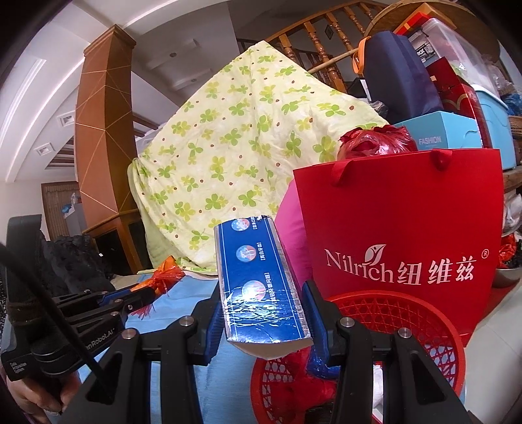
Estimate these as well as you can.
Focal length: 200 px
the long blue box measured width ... 40 millimeters
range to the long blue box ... 106 millimeters
